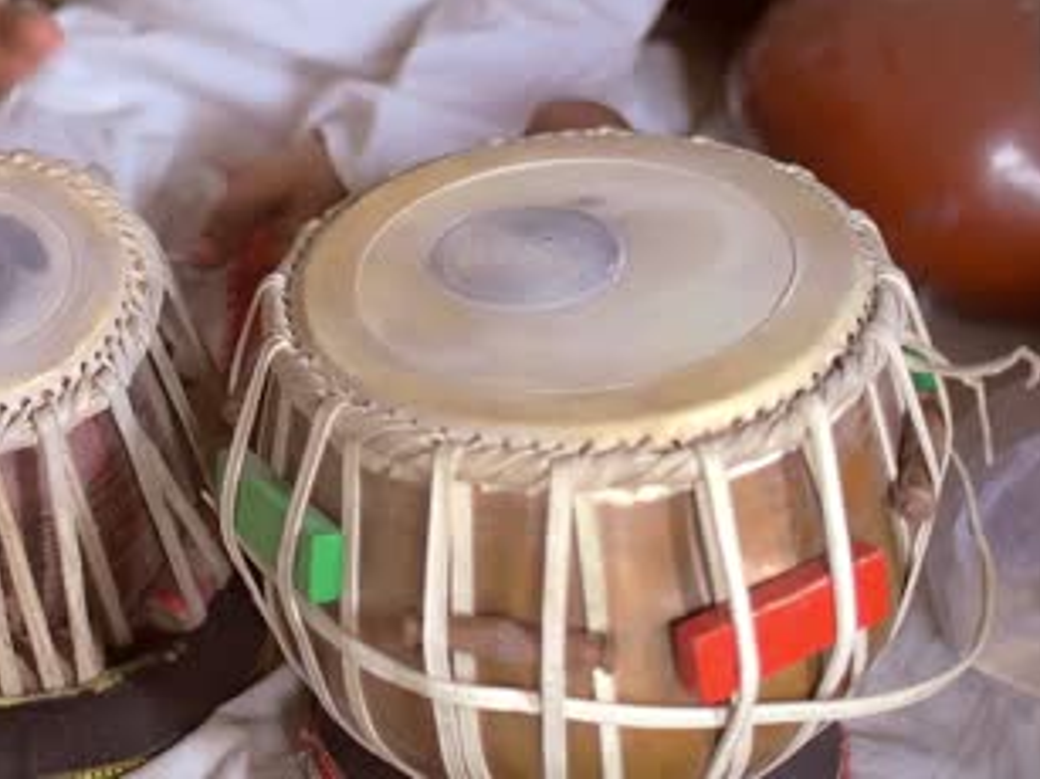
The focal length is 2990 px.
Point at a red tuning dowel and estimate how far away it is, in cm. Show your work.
Position in the image: (777, 624)
Opposite edges: (679, 672), (885, 570)
Span in pixels = sqrt((885 - 679)^2 + (672 - 570)^2) = 230 px
Real span: about 8.4 cm
Distance = focal length * real span / span in pixels = 2990 * 8.4 / 230 = 109.2 cm
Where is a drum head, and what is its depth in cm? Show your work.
Position in the image: (584, 289)
Opposite edges: (293, 303), (868, 276)
Span in pixels = sqrt((868 - 293)^2 + (303 - 276)^2) = 576 px
Real span: about 21.6 cm
Distance = focal length * real span / span in pixels = 2990 * 21.6 / 576 = 112.1 cm
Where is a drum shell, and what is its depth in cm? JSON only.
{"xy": [25, 506], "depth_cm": 123.7}
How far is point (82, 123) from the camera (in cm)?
151.2
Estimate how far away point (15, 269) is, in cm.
123.9
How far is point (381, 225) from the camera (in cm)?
117.4
